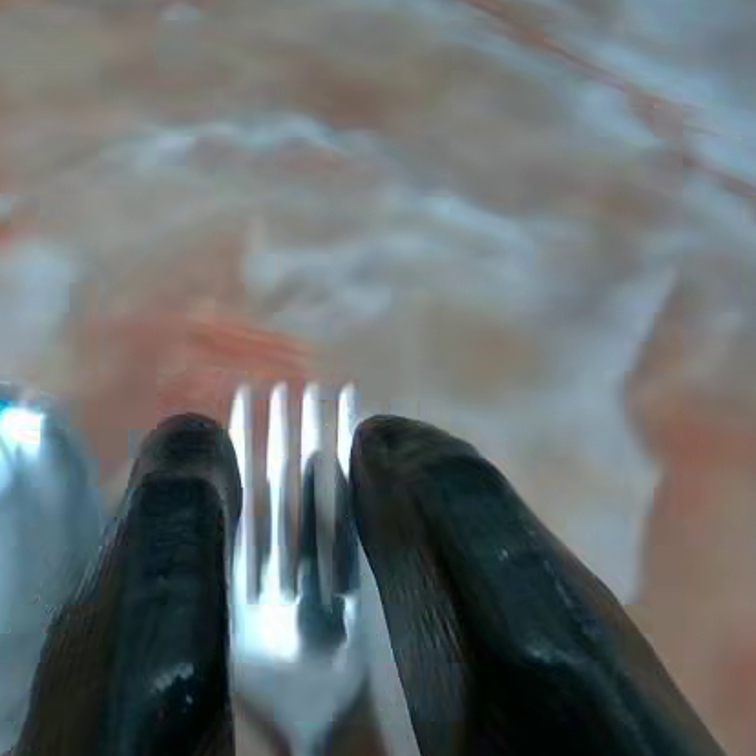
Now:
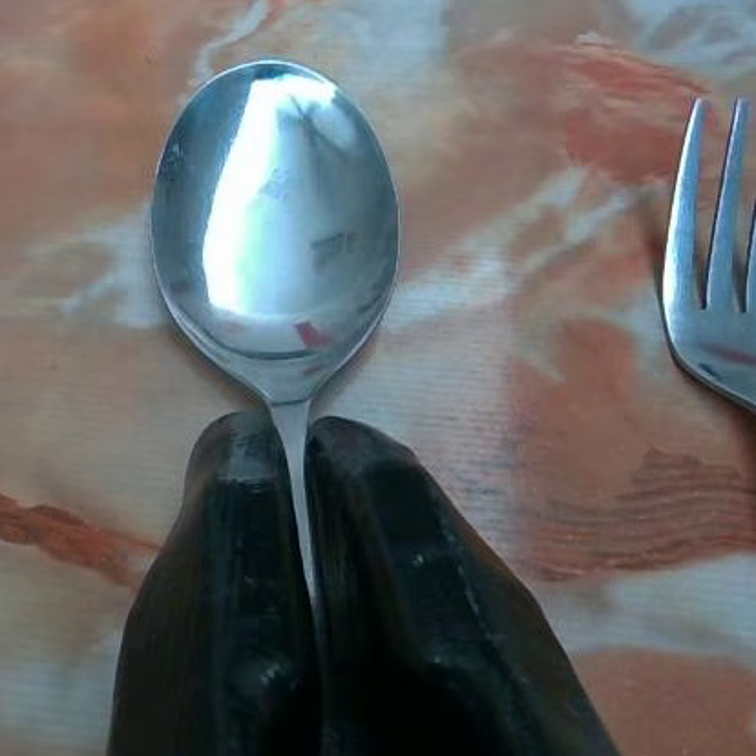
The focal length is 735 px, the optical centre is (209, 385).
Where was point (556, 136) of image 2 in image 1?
[153, 408]
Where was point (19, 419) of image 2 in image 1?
out of view
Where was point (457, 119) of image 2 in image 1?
[60, 396]
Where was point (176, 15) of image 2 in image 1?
out of view
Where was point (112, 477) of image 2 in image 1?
out of view
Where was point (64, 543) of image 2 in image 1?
out of view
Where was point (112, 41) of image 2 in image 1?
out of view
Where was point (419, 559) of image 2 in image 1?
on the gripper
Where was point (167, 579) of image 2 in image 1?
on the gripper
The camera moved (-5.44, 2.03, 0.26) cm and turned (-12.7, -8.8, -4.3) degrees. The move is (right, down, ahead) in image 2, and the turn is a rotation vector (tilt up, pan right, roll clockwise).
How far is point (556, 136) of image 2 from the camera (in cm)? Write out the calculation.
Same point in image 1: (153, 408)
Lens distortion: small
With the camera's turn undone = (153, 408) rotated by (12.7, 8.8, 4.3) degrees = (271, 243)
Shift in x = 271 - 556 = -285 px
Pixels from centre = 271 - 209 = 62 px
Depth = (focal length × move right - pixels from centre × move ahead) / shift = (735 × (-5.44) - 62 × 0.26) / (-285) = (-3998.4 - 16.12) / (-285) = -4014.52 / (-285) = 14.1 cm
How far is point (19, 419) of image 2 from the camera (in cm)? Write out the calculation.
Same point in image 1: out of view, so can't triangulate
Estimated depth ≈ 11.5 cm
